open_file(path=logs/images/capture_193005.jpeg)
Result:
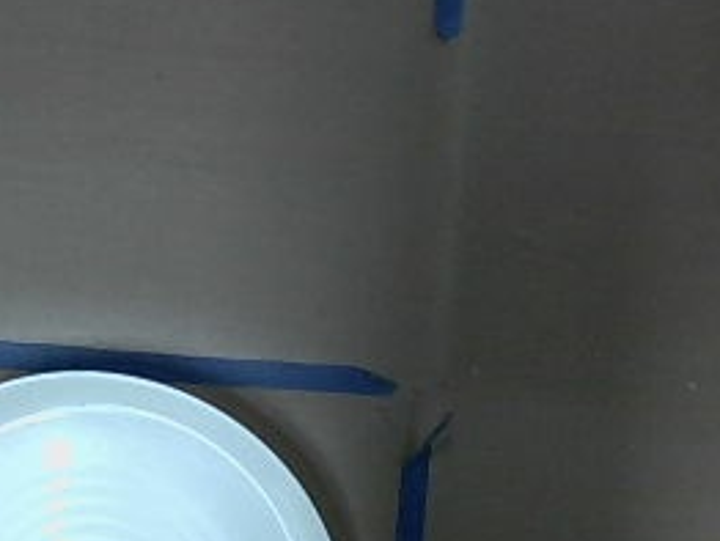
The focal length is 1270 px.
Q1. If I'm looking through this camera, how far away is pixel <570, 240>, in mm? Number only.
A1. 452

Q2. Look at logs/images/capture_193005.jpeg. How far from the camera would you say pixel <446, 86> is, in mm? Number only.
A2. 449

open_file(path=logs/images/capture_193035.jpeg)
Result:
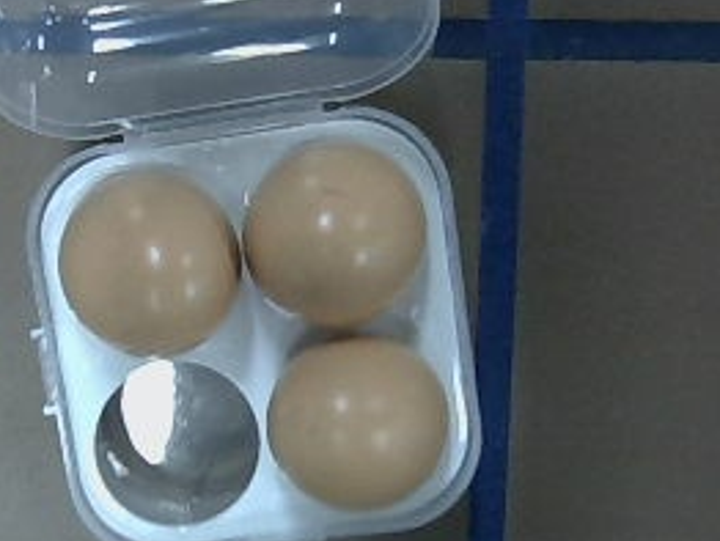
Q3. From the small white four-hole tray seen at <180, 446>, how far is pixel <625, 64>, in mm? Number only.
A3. 153

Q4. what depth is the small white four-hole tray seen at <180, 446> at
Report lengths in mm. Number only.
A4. 332

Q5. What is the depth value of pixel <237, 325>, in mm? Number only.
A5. 309

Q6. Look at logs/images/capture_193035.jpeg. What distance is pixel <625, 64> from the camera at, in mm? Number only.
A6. 340

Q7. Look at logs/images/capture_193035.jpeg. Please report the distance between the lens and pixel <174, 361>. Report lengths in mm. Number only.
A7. 317

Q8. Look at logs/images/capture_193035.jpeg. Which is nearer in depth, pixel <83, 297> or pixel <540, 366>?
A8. pixel <83, 297>

